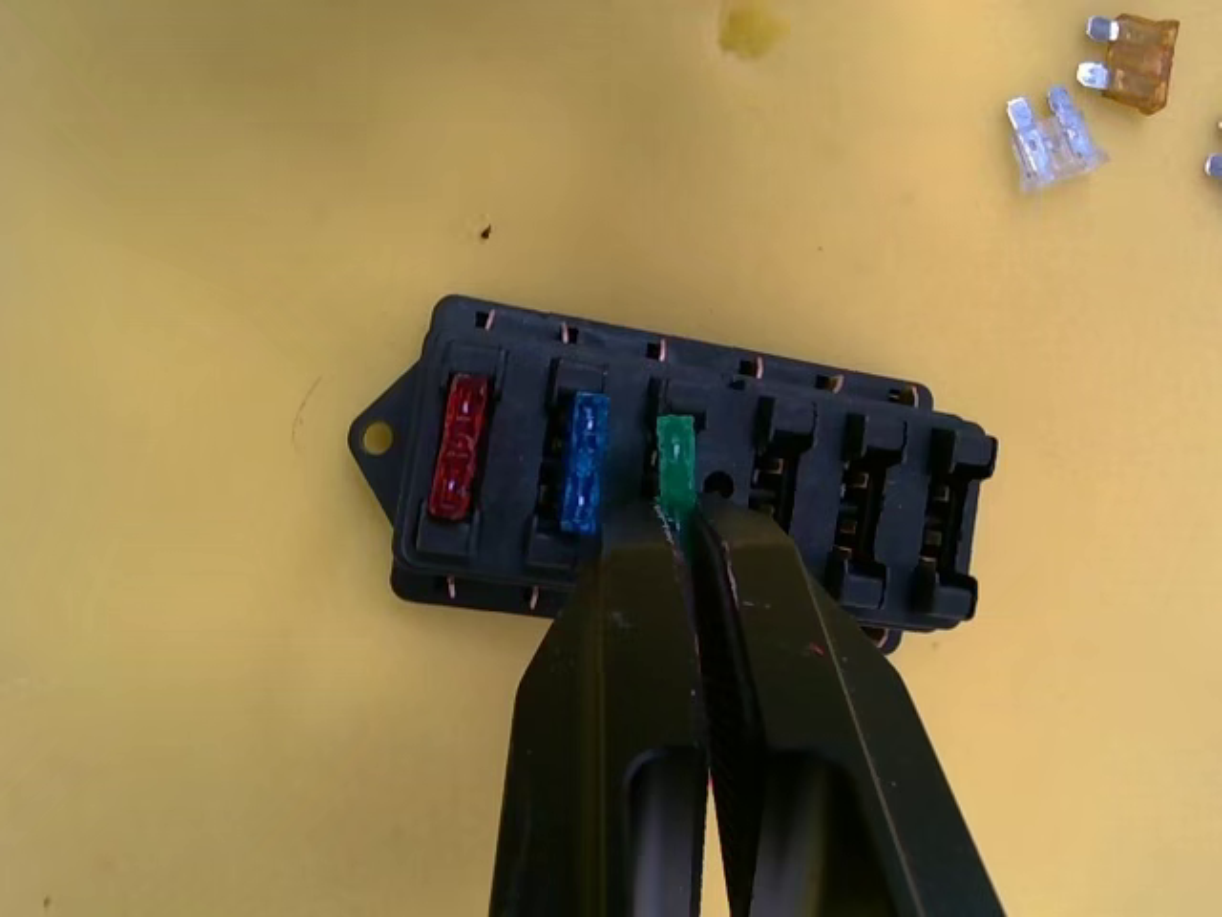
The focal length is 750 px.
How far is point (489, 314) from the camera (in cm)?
12.3
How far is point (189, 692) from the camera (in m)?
0.123
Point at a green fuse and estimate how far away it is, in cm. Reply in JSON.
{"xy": [676, 430], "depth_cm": 10.4}
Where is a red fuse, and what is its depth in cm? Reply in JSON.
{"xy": [455, 469], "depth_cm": 10.6}
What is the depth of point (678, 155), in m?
0.138
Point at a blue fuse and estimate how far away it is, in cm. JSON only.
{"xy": [587, 421], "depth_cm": 10.8}
